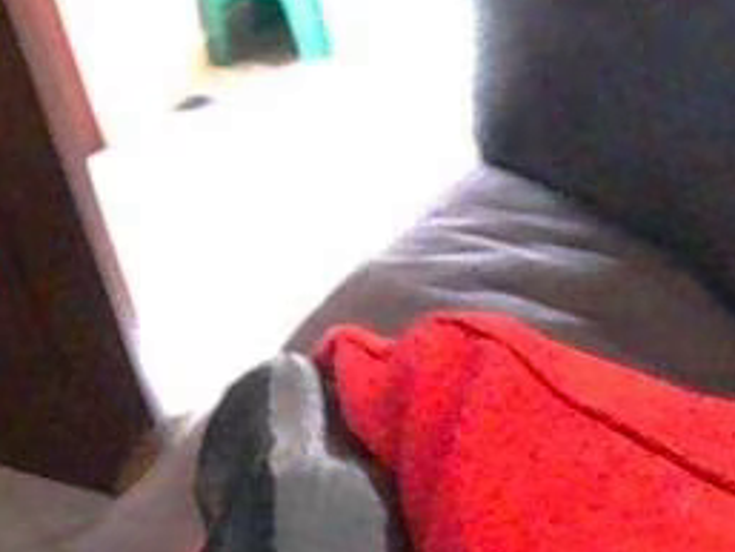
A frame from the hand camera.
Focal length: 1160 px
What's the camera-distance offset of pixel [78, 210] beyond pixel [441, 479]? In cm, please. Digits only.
113
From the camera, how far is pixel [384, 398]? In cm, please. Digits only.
8
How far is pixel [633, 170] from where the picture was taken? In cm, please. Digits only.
72
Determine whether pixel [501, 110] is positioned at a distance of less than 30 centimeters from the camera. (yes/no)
No.
